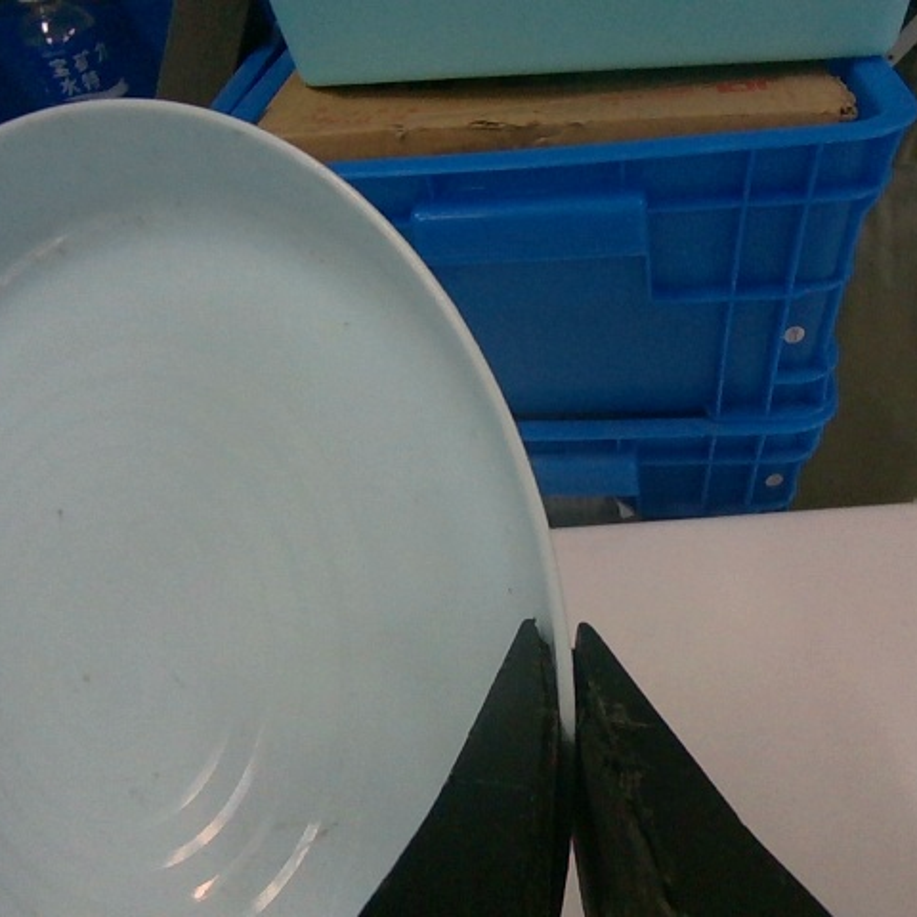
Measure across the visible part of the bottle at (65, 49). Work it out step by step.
True size ≈ 5.7 cm
Edges: (31, 62), (103, 36)
Size in pixels = √((103 - 31)² + (62 - 36)²) = 77 px
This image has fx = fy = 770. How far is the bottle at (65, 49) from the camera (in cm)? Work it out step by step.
Distance from the camera = focal length · true size / size in pixels = 770 · 5.7 / 77 = 57.0 cm
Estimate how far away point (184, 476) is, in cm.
13.1
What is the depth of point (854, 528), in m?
0.42
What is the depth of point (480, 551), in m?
0.10
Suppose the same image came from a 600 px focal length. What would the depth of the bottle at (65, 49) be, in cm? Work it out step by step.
Distance from the camera = focal length · true size / size in pixels = 600 · 5.7 / 77 = 44.4 cm
